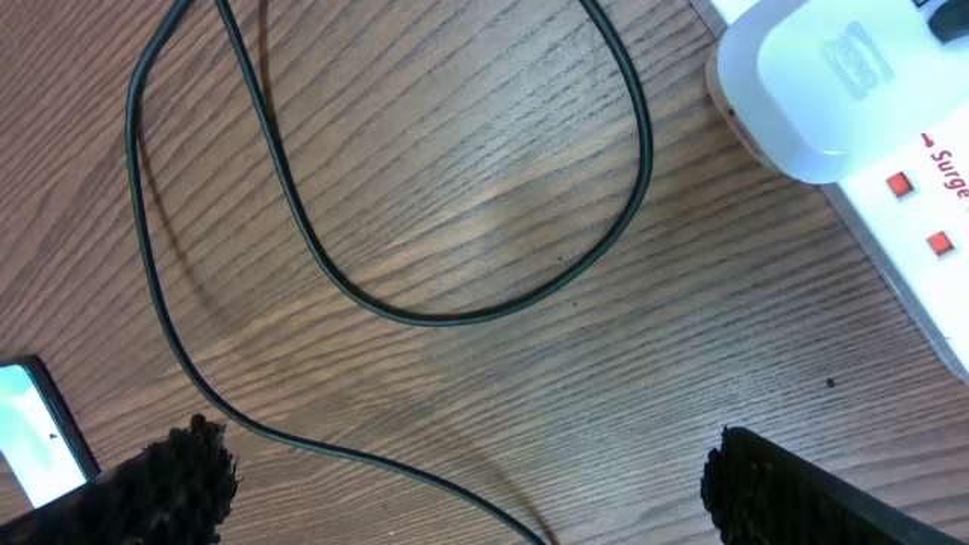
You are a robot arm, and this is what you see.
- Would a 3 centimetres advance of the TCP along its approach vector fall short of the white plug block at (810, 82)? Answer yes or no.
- Yes.
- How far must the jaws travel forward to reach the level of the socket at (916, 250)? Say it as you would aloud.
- Seven centimetres.
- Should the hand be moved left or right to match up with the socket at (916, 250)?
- Right.
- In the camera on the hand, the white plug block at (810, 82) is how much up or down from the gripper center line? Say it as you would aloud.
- Up six centimetres.
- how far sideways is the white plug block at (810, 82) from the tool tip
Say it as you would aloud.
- Right eight centimetres.
